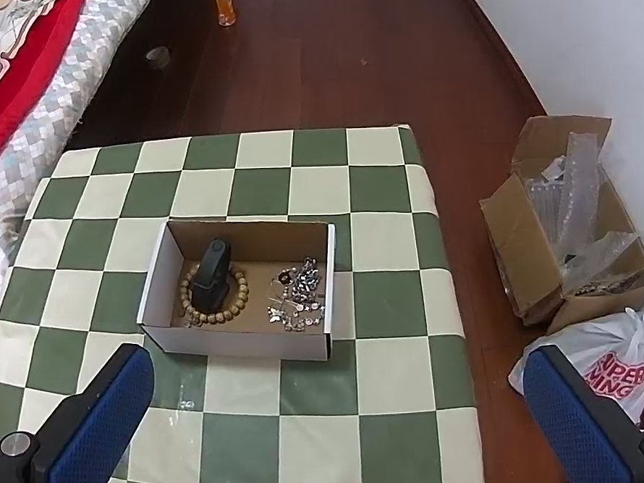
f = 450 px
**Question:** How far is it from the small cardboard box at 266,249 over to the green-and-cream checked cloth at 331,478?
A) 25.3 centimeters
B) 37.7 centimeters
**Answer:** A

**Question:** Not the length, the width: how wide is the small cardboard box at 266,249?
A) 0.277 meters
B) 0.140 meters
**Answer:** B

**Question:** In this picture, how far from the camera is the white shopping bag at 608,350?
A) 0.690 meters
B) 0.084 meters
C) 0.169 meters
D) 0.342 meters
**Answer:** A

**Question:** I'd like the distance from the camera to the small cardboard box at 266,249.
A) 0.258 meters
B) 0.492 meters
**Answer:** B

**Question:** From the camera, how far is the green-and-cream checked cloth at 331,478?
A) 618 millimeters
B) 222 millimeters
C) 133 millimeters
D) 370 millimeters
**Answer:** D

